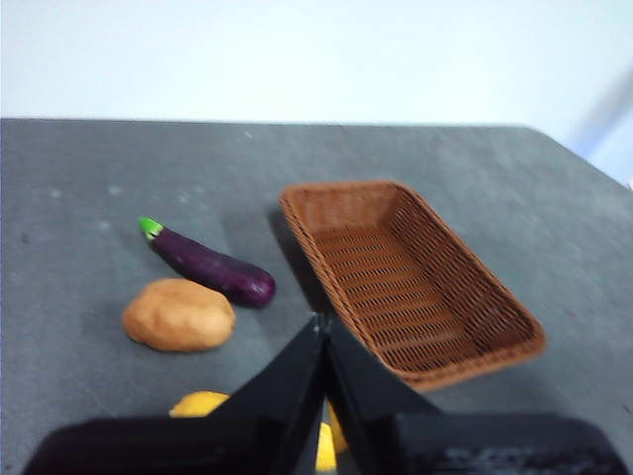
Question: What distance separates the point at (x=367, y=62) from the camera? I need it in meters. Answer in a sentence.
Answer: It's 0.806 m away.

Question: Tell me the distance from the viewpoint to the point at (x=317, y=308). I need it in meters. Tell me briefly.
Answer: About 0.488 m from the camera.

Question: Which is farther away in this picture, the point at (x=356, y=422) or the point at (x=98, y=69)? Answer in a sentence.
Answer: The point at (x=98, y=69), it's more distant.

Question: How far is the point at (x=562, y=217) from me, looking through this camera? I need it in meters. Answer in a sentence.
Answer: It's about 0.775 m away.

